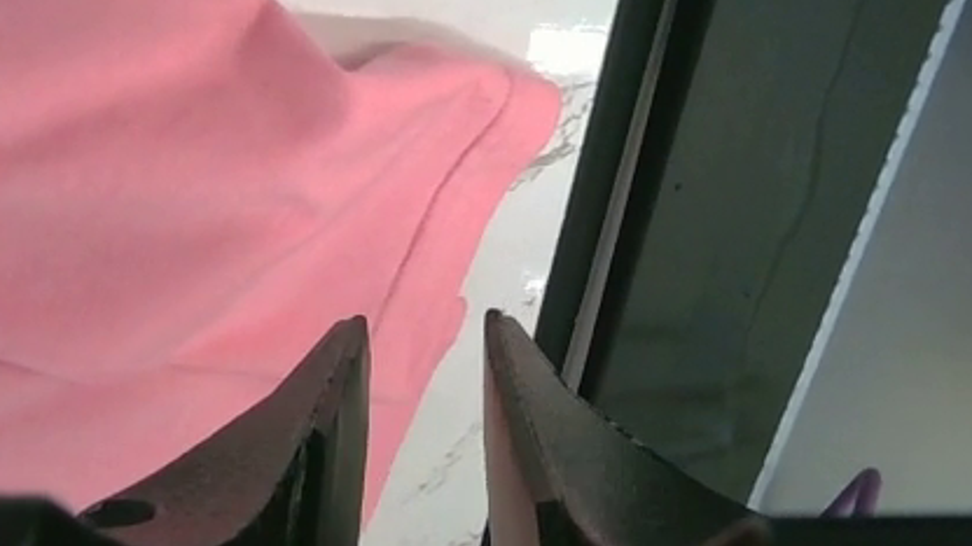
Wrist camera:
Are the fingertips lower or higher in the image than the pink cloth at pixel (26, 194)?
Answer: lower
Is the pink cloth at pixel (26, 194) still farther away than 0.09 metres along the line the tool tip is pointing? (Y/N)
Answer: N
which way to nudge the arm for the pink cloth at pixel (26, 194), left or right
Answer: left
